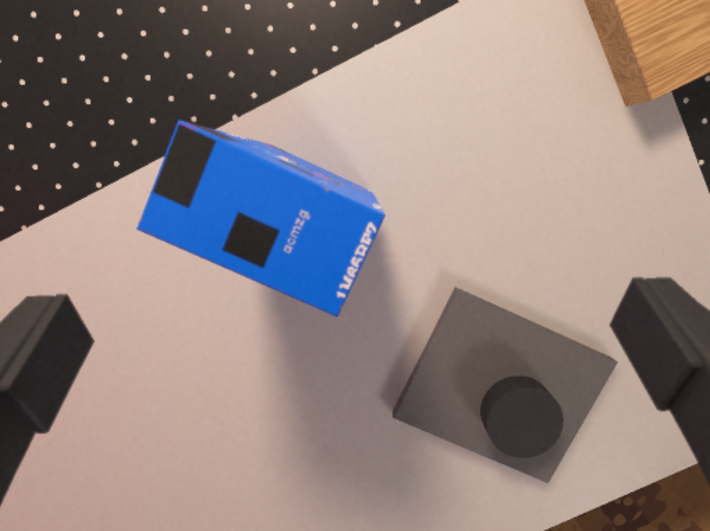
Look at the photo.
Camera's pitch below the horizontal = 78°
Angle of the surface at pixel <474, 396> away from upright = 89°
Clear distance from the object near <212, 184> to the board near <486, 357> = 7.1 cm
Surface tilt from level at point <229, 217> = 0°
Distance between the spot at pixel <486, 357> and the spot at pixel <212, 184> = 21.4 cm
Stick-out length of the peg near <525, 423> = 1.6 cm
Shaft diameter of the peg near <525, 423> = 4.6 cm
